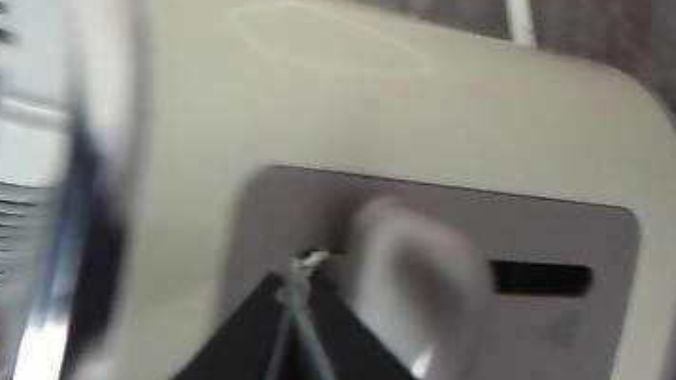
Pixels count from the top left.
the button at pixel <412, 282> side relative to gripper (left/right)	Right
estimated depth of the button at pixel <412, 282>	0.138 metres
